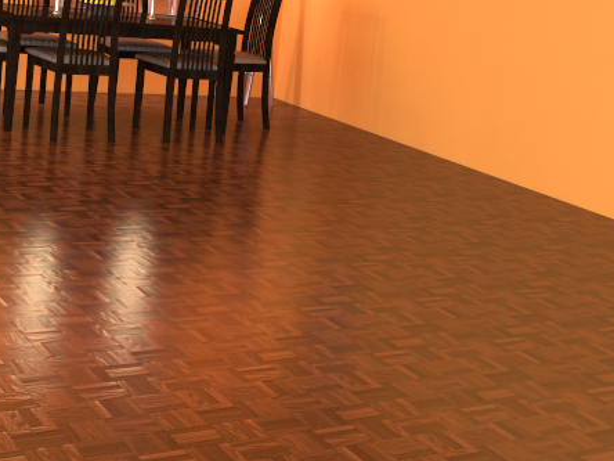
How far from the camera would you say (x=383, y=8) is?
7204 mm

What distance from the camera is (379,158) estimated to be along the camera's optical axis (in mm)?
6512

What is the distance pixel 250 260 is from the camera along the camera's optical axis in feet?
14.0

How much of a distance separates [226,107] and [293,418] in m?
3.95

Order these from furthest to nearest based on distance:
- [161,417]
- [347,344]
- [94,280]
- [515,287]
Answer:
[515,287] → [94,280] → [347,344] → [161,417]

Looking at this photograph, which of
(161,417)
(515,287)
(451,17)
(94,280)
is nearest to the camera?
(161,417)

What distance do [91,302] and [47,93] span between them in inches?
163

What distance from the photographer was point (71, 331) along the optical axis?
3.42 metres

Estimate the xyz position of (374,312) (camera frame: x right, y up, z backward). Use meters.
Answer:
(0.21, -0.25, -3.83)

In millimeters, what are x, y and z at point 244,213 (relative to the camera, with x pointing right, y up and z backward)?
(-247, 69, -4962)

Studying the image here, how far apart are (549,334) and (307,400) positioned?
102 cm

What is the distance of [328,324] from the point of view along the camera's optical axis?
3.67m

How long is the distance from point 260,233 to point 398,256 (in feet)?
1.77

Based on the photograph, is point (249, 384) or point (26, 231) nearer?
point (249, 384)

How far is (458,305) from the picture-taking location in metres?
3.98

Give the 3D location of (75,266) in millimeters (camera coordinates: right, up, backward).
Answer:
(-729, -109, -4027)

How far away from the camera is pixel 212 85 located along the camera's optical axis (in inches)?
268

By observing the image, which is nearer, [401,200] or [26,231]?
[26,231]

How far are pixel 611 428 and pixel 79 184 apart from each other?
2.82 m

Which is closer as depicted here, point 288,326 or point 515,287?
point 288,326

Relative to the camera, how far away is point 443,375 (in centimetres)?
332

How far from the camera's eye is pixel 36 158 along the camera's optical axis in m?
5.64

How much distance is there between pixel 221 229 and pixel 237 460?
2046 millimetres
